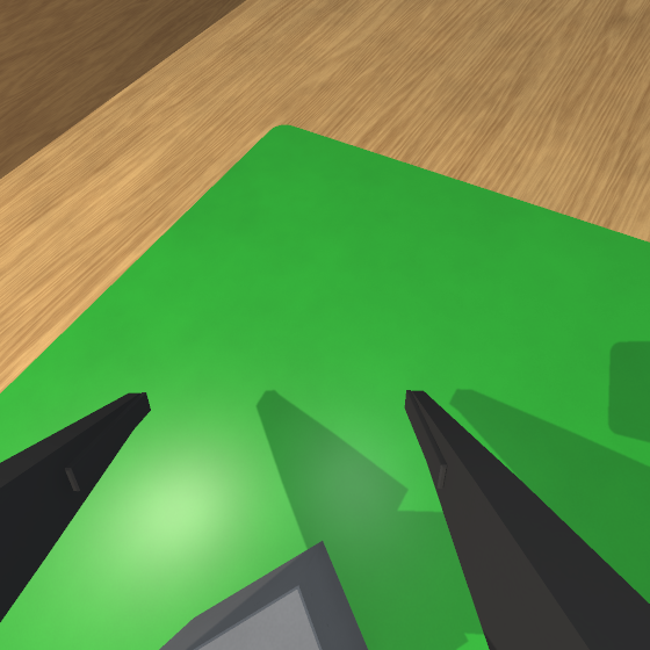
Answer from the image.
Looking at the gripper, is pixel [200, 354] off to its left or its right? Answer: left
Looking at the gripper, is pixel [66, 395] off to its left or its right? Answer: left
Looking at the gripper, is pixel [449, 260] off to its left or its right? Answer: right
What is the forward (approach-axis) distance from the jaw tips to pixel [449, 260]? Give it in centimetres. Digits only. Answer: 9.2
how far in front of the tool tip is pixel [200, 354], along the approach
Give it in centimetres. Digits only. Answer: 6.6
